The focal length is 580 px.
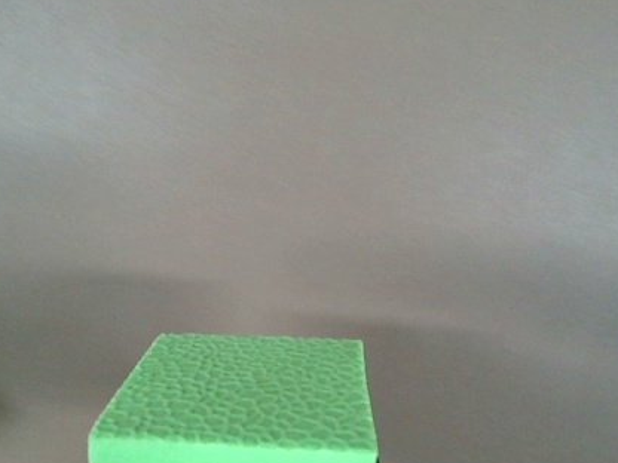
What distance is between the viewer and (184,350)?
0.147m

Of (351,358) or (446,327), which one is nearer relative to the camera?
(351,358)

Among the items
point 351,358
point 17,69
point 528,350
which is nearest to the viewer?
point 351,358

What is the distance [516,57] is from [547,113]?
3.0cm

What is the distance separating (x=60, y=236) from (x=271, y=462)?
21.0 cm

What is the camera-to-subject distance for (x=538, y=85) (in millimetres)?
277

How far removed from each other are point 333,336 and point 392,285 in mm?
39

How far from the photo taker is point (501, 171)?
28.0 centimetres

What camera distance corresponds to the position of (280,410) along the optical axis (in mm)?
120

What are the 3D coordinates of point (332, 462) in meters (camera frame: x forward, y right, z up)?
(0.107, 0.004, -0.044)

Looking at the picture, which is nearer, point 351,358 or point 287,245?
point 351,358

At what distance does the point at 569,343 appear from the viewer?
0.290m

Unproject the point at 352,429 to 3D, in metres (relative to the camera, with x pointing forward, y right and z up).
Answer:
(0.115, 0.009, -0.040)

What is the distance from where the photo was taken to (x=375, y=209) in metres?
0.280

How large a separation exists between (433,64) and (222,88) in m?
0.098

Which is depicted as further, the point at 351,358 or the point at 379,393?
the point at 379,393

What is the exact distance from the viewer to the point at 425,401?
0.290m

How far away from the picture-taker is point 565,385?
0.956ft

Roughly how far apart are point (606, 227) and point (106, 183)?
24.3 centimetres

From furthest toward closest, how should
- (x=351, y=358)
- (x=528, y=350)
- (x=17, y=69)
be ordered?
(x=528, y=350) > (x=17, y=69) > (x=351, y=358)

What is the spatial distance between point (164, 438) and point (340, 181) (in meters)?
0.188

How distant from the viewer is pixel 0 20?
26.7 cm

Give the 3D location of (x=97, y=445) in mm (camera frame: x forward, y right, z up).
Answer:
(106, -41, -42)
